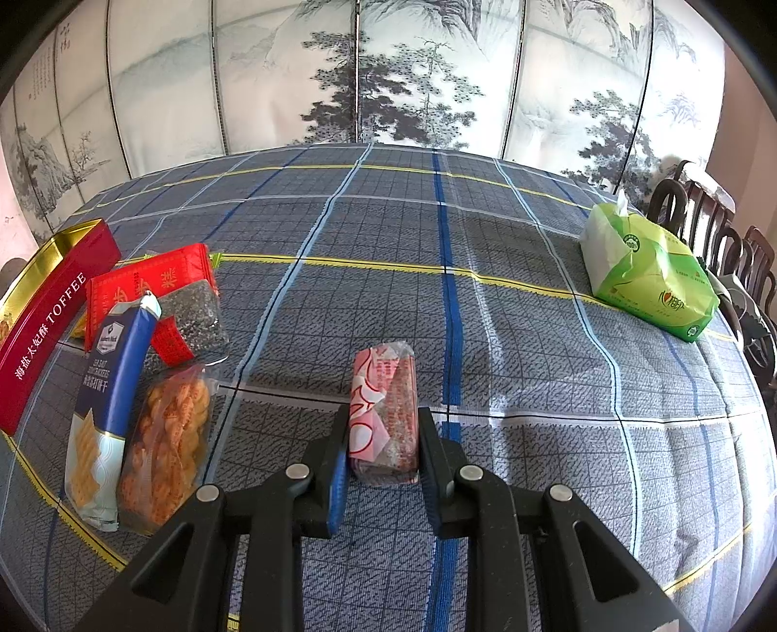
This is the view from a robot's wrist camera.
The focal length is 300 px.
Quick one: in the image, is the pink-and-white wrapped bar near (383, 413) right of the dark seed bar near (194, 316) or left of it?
right
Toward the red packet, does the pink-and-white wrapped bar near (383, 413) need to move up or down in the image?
up
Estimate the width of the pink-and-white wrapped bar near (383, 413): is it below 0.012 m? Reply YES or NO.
NO
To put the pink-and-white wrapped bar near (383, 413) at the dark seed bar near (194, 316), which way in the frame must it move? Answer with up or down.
up
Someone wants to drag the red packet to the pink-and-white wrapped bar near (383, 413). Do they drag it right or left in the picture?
right
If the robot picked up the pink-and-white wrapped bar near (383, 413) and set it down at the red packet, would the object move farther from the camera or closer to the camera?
farther
